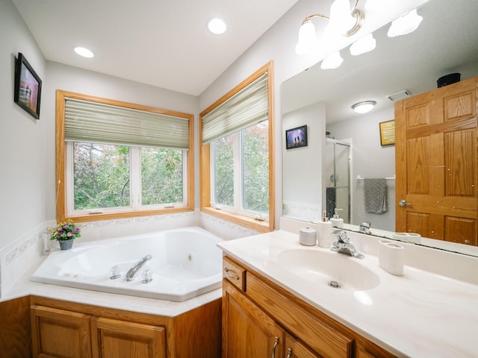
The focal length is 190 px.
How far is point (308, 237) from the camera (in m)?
1.141
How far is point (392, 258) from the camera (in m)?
0.776
